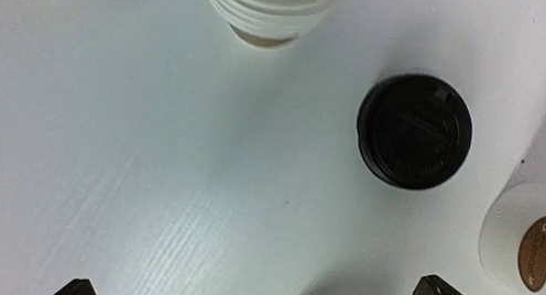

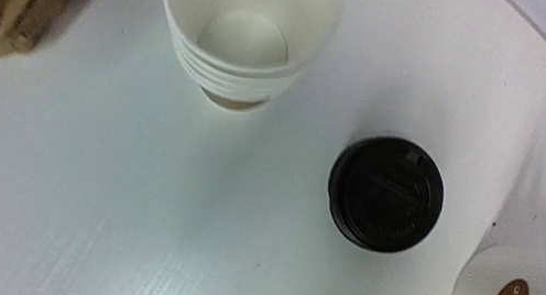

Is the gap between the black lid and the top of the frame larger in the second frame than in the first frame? yes
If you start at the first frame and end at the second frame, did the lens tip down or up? up
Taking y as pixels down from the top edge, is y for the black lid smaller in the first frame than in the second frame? yes
